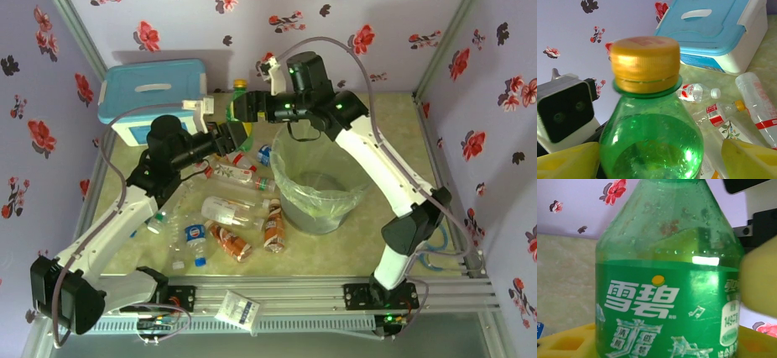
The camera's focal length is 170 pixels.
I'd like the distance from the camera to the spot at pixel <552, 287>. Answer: 44.2 cm
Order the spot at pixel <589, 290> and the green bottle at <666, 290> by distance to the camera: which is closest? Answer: the green bottle at <666, 290>
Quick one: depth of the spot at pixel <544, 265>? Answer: 46.5 cm
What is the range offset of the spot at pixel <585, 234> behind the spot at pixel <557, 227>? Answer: 10.9 cm
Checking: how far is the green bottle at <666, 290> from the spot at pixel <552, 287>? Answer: 48.4 cm
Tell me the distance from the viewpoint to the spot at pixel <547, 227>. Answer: 54.9 cm
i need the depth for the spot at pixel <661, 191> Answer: 5.7 cm
